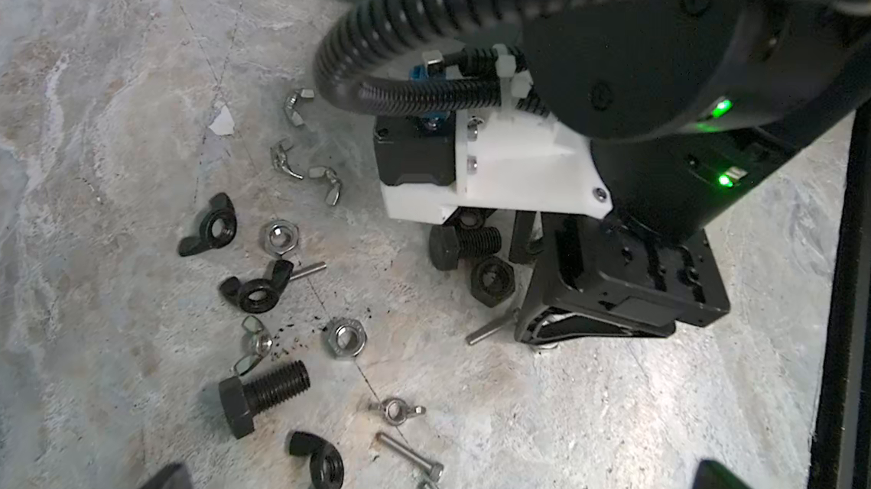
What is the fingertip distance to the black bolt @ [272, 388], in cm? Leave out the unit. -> 18.3
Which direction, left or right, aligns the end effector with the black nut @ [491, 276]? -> right
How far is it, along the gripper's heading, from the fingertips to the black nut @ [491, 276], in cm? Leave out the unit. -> 18.9
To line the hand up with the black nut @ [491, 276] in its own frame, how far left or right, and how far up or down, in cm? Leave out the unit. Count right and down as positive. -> [2.8, 9.7]
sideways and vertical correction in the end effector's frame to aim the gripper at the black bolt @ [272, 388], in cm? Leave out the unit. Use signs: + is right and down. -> [-8.4, 10.9]
